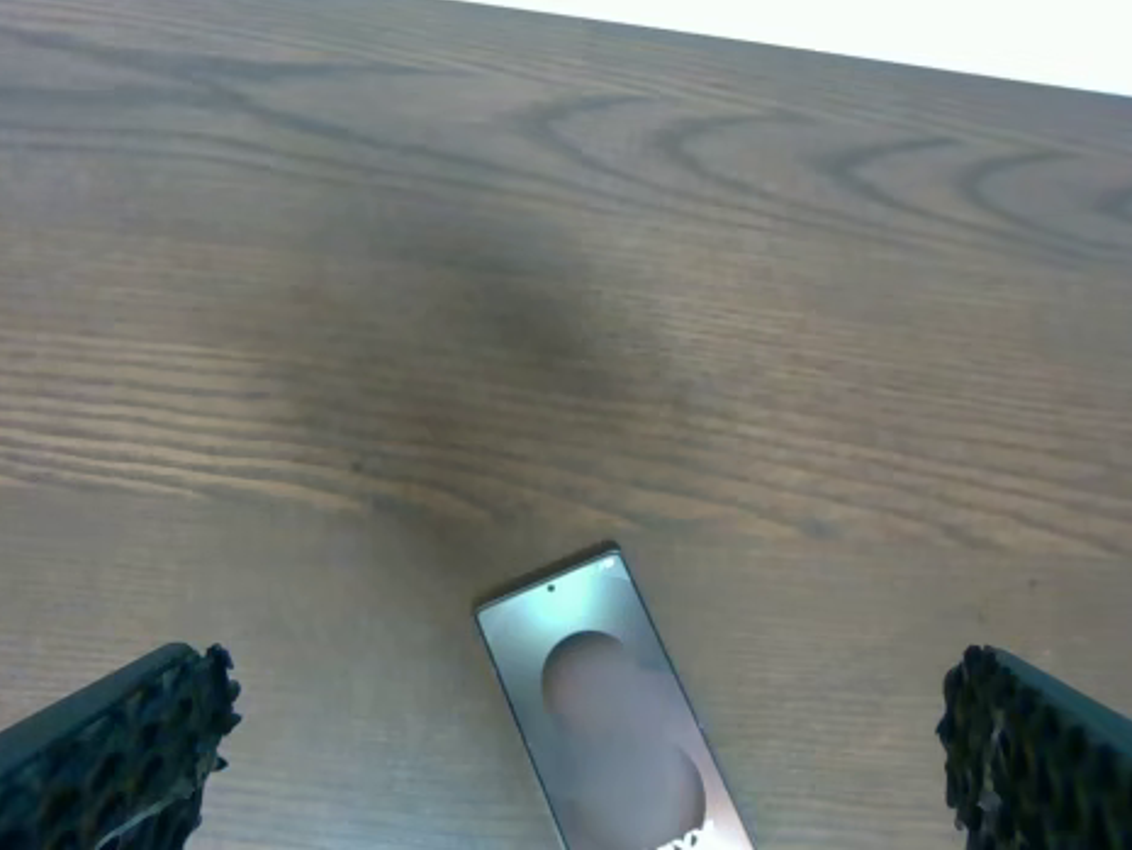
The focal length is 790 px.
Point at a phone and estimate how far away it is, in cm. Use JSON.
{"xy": [634, 785], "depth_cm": 34.9}
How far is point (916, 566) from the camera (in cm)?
41.6
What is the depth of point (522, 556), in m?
0.39
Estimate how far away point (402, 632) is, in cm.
36.8
